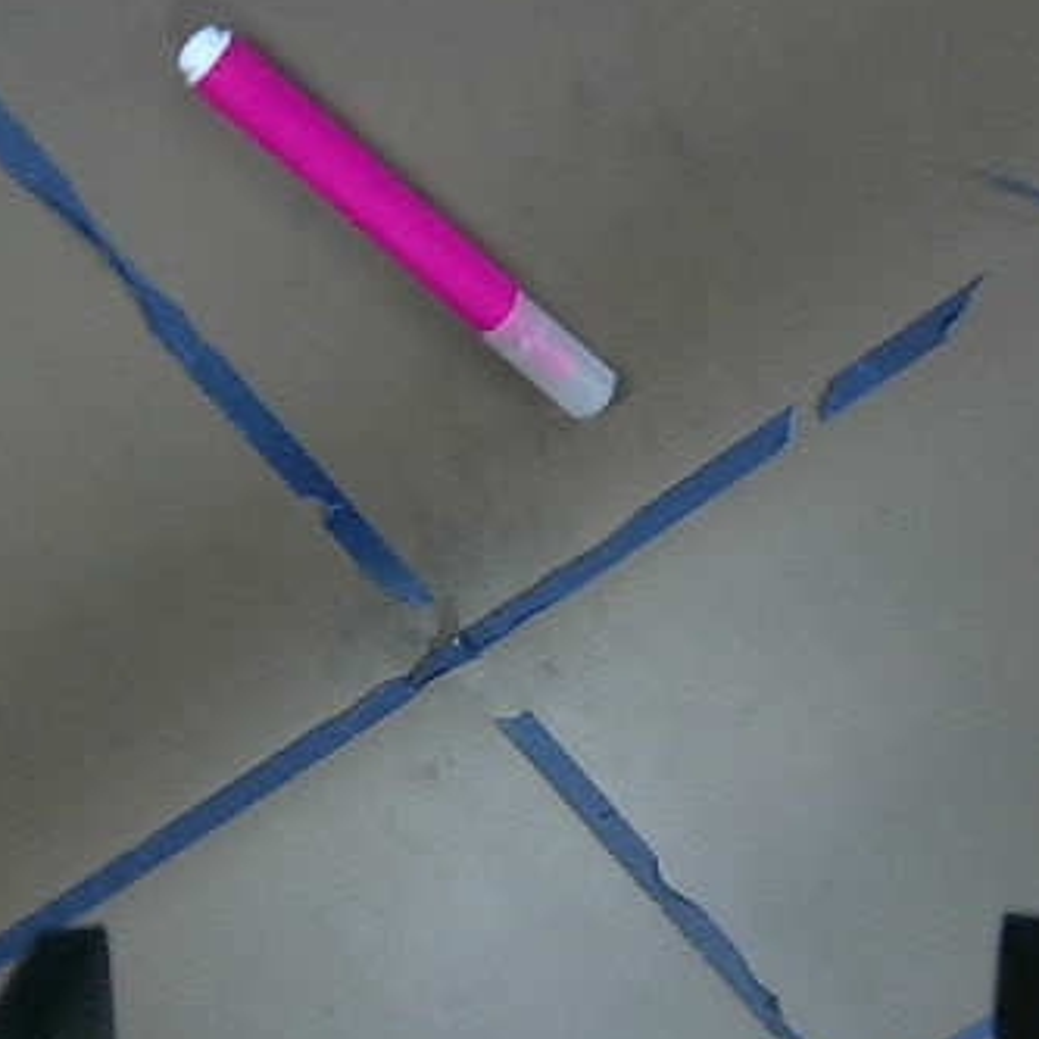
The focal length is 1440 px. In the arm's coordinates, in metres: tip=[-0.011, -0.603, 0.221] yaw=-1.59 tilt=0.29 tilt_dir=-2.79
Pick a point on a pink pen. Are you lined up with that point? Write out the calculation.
Pink pen: pixel (229, 73)
Where the gripper would land: (391, 352)
Error right in the picture ≈ -0.035 m
Error up in the picture ≈ 0.072 m
Picture right, in the arm's axes = (cos(yaw), sin(yaw)) = (cos(-1.59), sin(-1.59)) = (-0.019, -1.000)
Picture up, in the arm's axes = (-sin(yaw), cos(yaw)) = (1.000, -0.019)
Move = error right * picture right + error up * picture up = -0.035 * (-0.019, -1.000) + 0.072 * (1.000, -0.019) = (0.073, 0.034) m
New position = tip + move = (-0.011, -0.603) + (0.073, 0.034) = (0.062, -0.569) m
Length of the move = sqrt(0.073^2 + 0.034^2) = 0.081 m
Lined up (within 0.02 m)? 0.081 >= 0.02, so no
